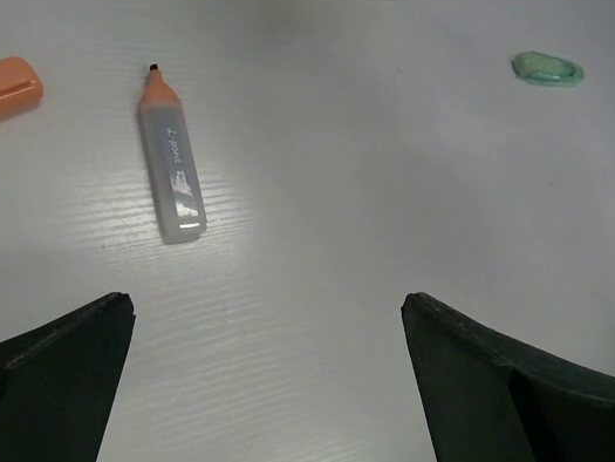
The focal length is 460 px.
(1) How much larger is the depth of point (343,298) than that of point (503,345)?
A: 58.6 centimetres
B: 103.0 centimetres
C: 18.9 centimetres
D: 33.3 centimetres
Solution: C
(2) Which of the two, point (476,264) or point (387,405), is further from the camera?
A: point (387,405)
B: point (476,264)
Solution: B
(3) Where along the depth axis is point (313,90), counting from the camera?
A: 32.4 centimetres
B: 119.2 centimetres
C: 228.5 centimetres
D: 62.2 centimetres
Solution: A
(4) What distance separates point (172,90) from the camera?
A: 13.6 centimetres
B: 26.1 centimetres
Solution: B
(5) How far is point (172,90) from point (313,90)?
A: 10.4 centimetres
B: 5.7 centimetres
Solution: A
